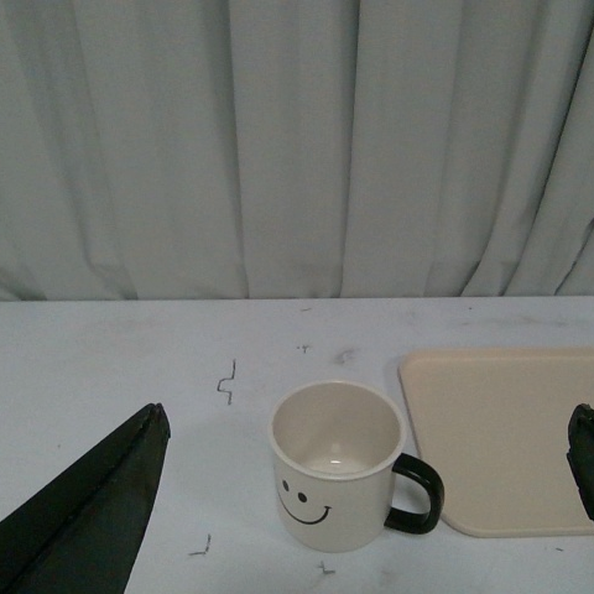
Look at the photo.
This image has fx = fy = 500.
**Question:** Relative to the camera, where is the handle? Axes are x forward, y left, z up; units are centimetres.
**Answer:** (34.7, -6.4, -15.3)

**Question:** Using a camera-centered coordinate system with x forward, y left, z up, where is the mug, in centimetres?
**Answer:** (40.2, -1.9, -10.4)

